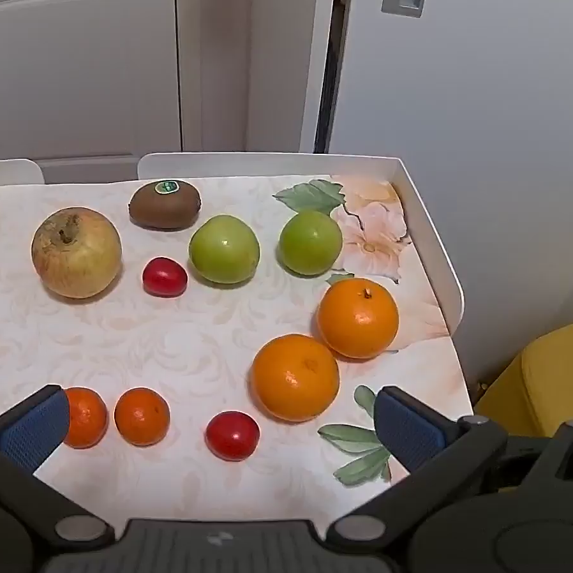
(1) Wider than 9 centimetres? I mean the kiwi.
Solution: nope
(2) How wide is the cherry tomato located at (231, 433), so I know how far to open the claw? A rough figure will do. Spell it out.
Solution: three centimetres
(3) What's the actual width across the large apple located at (75, 249)? A rough figure will do. Spell it out.
Solution: seven centimetres
(4) What does the kiwi measure lengthwise? A rough figure will do. Spell it out.
Solution: seven centimetres
